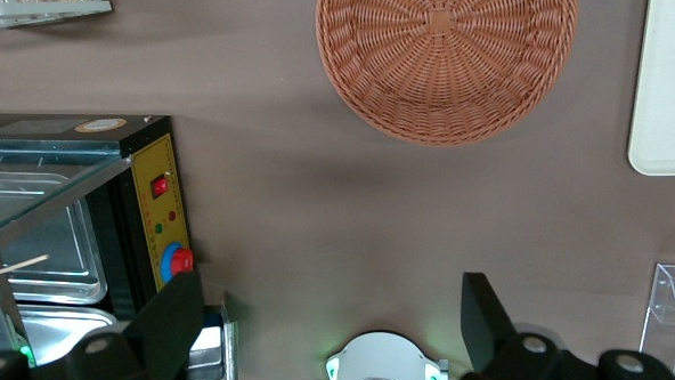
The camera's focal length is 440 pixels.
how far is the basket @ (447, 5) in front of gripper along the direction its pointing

40.0 centimetres.

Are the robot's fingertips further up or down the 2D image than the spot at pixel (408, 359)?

The robot's fingertips are further up in the 2D image.

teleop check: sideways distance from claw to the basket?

That's 11.1 centimetres right.

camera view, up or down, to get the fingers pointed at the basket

Shift up.

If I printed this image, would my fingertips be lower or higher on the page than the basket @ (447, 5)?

In the image, the fingertips appear lower than the basket @ (447, 5).

